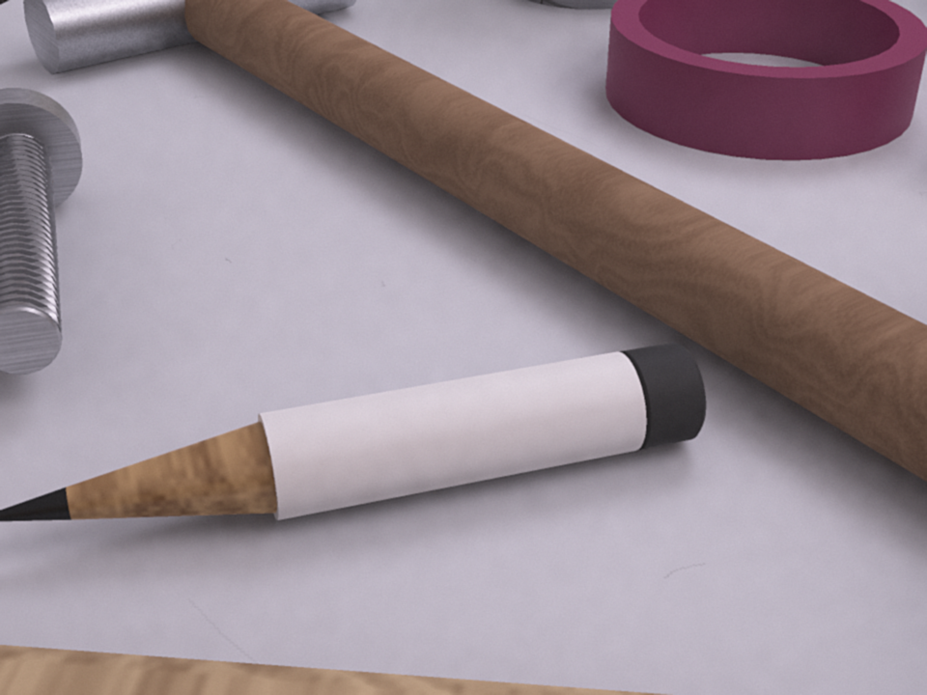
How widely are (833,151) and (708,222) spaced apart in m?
0.104

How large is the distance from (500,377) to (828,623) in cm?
7.0

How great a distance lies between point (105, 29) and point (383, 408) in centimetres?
22.8

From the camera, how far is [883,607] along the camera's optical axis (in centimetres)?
21.0

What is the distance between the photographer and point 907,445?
0.745 ft

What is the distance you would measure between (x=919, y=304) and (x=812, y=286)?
0.057m

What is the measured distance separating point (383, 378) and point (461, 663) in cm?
8.0

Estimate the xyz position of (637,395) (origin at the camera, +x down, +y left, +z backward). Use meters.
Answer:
(0.009, -0.032, -0.233)

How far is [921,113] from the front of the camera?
383 mm

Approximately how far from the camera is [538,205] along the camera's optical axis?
0.293m

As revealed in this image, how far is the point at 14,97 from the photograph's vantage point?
0.311 metres

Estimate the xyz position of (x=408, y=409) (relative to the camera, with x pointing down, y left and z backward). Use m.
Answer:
(0.011, 0.010, -0.224)

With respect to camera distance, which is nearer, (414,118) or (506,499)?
(506,499)

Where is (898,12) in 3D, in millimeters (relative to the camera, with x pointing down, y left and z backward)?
(-101, -132, -387)

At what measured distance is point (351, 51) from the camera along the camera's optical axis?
13.91 inches

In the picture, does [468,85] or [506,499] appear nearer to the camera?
[506,499]

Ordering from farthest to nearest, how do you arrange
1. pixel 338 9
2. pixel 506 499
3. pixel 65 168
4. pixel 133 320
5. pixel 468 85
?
pixel 338 9, pixel 468 85, pixel 65 168, pixel 133 320, pixel 506 499

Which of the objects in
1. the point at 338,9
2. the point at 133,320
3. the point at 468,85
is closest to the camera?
the point at 133,320

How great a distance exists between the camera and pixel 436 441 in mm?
223

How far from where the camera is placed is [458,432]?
22.4 centimetres

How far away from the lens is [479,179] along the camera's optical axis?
30.8 centimetres

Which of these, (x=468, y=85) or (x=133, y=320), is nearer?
(x=133, y=320)

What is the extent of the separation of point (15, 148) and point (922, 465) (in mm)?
215
